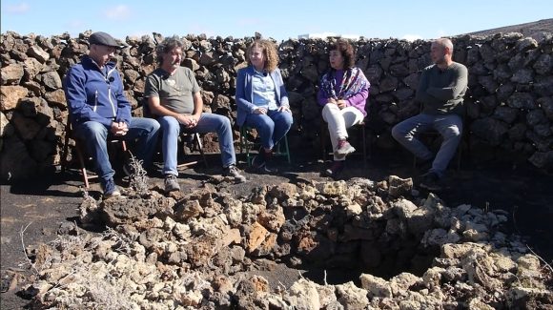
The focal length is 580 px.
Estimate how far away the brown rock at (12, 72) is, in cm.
714.1
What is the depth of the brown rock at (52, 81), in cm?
753.5
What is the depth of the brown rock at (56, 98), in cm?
759.8
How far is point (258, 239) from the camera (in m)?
6.363
